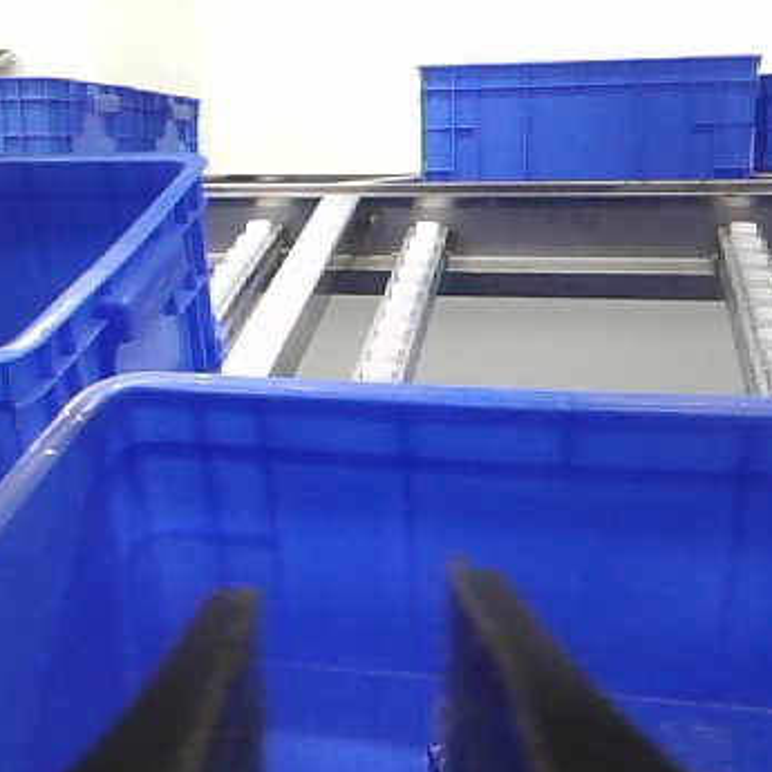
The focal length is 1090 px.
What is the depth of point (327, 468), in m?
0.474
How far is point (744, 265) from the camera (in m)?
0.902
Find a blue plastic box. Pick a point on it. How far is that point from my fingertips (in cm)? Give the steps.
Where the fingertips would meet: at (353, 659), depth ≈ 11.7 cm
Blue plastic box: at (589, 117), depth ≈ 125.5 cm
Forward = object depth − fingertip depth = 125.5 − 11.7 = 113.8 cm
Right of the fingertips ≈ 27.7 cm
Down from the fingertips ≈ -31.0 cm
Straight-line distance = √(forward² + right² + down²) = √(113.8² + 27.7² + (-31.0)²) = 121.2 cm
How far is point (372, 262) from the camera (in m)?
1.038
